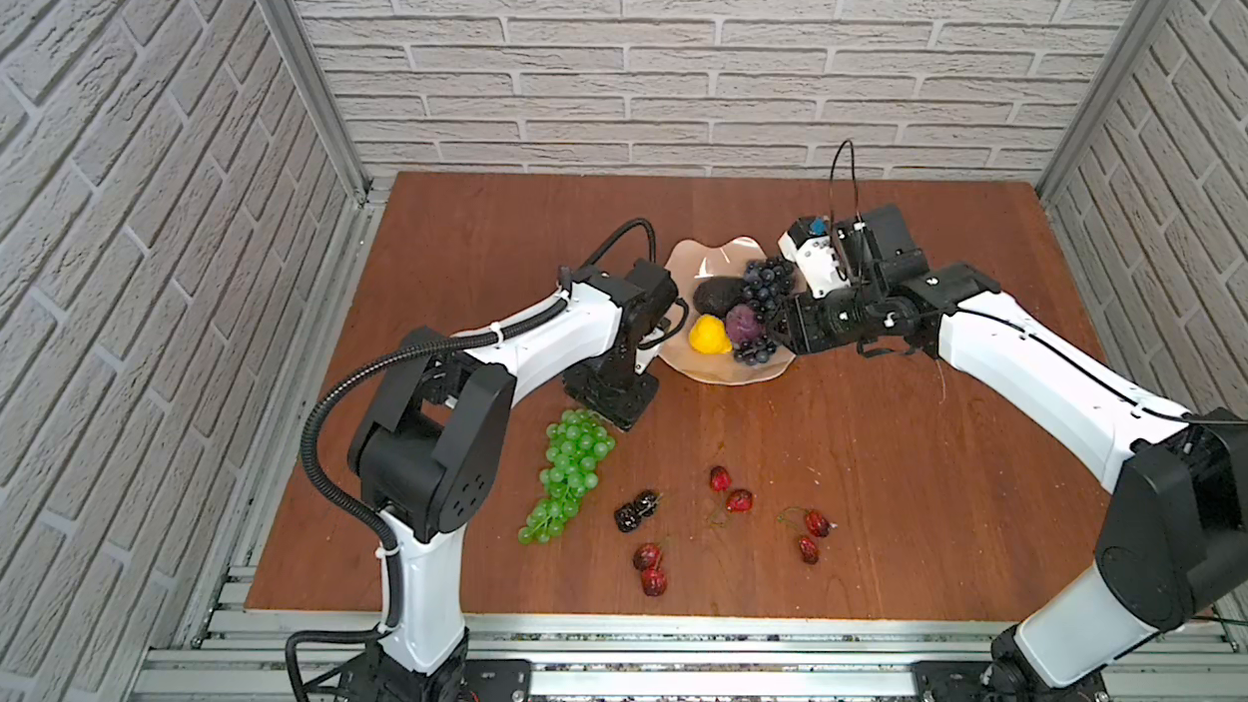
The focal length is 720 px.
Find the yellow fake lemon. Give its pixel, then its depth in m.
(708, 333), 0.999 m
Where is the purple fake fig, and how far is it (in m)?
(742, 323), 1.001 m
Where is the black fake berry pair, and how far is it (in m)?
(628, 516), 0.861 m
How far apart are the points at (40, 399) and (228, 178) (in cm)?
35.3
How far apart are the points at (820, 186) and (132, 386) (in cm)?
99.6
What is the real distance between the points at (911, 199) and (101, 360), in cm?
112.8
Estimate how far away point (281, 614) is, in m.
0.821
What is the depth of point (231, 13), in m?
0.912
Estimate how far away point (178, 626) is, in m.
0.825
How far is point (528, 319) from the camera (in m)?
0.609
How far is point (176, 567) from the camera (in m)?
0.817
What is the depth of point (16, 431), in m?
0.607
